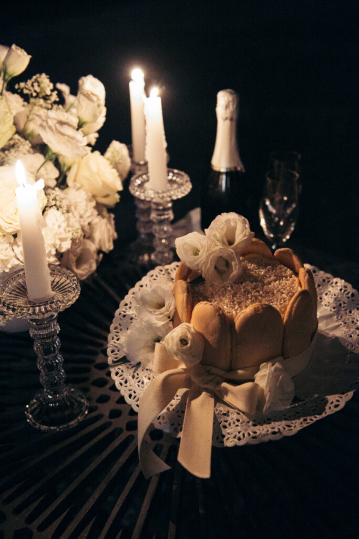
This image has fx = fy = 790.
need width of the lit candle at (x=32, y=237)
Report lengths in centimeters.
Approximately 2.3 centimeters.

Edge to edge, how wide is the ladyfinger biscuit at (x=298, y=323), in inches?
Close to 1.4 inches.

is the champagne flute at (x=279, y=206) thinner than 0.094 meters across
Yes.

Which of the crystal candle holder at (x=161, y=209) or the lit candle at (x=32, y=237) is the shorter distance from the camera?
The lit candle.

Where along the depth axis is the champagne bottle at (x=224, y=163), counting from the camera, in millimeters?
About 1153 millimeters from the camera.

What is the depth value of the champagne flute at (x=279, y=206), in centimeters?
That's 114.5 centimeters.

